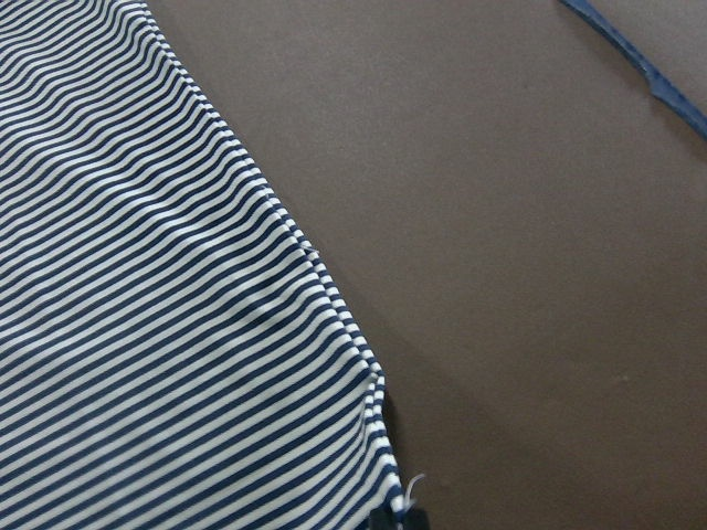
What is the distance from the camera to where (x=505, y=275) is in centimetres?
20.5

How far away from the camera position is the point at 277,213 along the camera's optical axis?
0.222 m

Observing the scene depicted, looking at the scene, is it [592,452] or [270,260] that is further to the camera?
[270,260]

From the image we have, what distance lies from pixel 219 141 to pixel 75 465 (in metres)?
0.151

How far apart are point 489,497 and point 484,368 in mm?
46

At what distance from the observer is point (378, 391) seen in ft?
0.633

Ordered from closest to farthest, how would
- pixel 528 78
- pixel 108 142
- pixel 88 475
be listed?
pixel 88 475 → pixel 528 78 → pixel 108 142

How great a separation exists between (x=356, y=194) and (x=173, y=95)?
108 mm

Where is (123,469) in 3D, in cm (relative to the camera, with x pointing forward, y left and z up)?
(20.4, 9.3, -8.3)

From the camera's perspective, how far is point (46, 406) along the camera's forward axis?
216 mm

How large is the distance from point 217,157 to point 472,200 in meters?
0.118

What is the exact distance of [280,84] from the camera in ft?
0.814

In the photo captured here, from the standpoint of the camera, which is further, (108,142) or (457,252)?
(108,142)

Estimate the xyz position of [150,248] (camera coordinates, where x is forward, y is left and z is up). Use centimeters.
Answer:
(23.1, 9.2, 0.7)

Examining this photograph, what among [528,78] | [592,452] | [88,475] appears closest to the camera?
[592,452]

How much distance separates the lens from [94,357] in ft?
0.718

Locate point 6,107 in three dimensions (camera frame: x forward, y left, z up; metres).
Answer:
(0.265, 0.182, 0.081)

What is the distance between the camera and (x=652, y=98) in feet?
0.711

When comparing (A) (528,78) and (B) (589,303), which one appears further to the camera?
(A) (528,78)

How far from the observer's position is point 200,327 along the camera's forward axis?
21.7 centimetres

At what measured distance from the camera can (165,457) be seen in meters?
0.203

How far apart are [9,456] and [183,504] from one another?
0.264ft

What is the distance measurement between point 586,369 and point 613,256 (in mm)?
46
